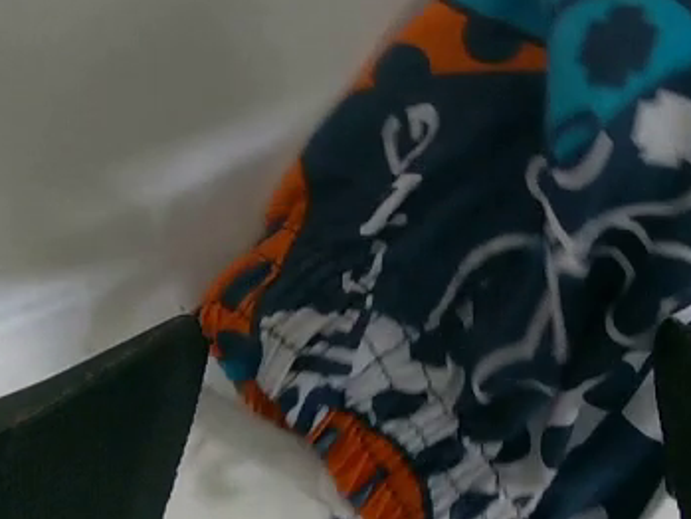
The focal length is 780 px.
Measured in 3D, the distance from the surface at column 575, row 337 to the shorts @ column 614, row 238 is two centimetres.
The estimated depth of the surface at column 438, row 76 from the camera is sixteen centimetres.
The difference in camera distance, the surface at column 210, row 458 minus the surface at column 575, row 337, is five centimetres.
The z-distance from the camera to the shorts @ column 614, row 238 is fourteen centimetres.
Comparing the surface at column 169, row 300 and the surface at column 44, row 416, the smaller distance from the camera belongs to the surface at column 44, row 416.
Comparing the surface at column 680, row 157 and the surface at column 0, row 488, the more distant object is the surface at column 680, row 157.
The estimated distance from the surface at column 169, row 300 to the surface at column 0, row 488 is nine centimetres.
